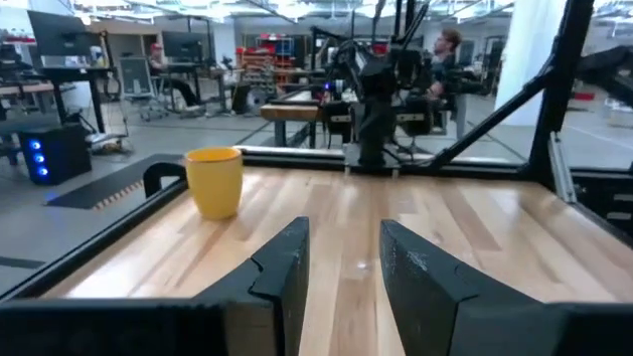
Which one is less deep in the scene, the orange mug at (x=214, y=182) or the spot at pixel (x=446, y=334)? Answer in a sentence.
The spot at pixel (x=446, y=334) is in front.
which one is more distant the spot at pixel (x=263, y=231) or the spot at pixel (x=66, y=176)
Answer in a sentence.
The spot at pixel (x=66, y=176), it's more distant.
Please report the distance between the lens and the spot at pixel (x=216, y=97). Tell me briefly.
About 536 centimetres from the camera.
How much distance separates the camera from the spot at pixel (x=81, y=63)? Tell me briefly.
389 centimetres or so.
Distance of the spot at pixel (x=297, y=125) from the lens? Answer in a sentence.
It's roughly 222 centimetres from the lens.
what depth is the spot at pixel (x=42, y=44) at
Tell me briefly.
About 334 centimetres from the camera.
